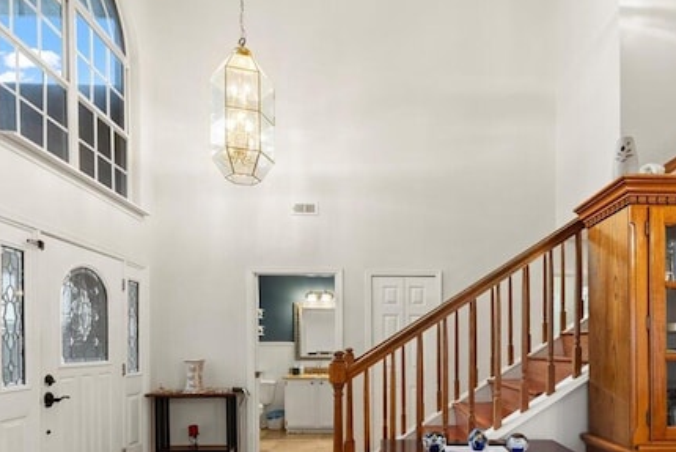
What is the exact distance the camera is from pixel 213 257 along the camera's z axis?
726cm

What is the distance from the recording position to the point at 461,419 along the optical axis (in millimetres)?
4639

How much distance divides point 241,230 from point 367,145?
1.57 metres

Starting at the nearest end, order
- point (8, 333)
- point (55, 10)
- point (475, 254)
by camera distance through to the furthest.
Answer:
point (8, 333)
point (55, 10)
point (475, 254)

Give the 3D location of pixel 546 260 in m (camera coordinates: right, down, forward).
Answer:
(1.16, 0.19, 3.80)

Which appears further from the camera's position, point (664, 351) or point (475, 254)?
point (475, 254)

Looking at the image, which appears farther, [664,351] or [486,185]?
[486,185]

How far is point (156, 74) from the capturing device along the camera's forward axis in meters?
7.34

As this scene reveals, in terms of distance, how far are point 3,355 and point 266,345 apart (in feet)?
18.1

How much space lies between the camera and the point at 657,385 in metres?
2.90

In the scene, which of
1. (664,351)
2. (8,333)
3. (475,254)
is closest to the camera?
(664,351)

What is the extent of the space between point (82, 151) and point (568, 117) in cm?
444

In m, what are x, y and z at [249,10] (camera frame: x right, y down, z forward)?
(-0.92, -2.26, 7.33)

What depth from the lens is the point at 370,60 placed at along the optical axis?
7.29 m

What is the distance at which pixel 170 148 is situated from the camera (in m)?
7.32

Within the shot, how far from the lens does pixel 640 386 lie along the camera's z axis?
9.51 feet

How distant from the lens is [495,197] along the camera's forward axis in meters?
7.15

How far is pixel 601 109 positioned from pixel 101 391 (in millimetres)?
4752

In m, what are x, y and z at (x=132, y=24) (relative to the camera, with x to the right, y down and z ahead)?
(-1.99, -1.96, 6.90)

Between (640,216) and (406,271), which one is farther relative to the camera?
(406,271)

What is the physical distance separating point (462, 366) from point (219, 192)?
9.93ft

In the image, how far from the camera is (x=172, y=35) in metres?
7.38

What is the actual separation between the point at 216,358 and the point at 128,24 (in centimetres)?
339
